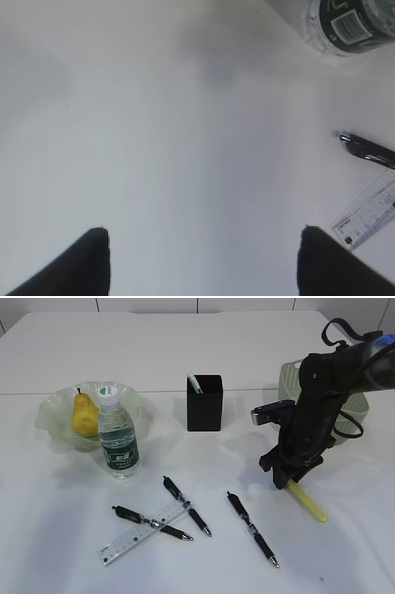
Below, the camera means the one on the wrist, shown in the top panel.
Prompt: What's the fingertip-to-target distance if the target is the bottle at (370, 9)?
Response: roughly 19.1 cm

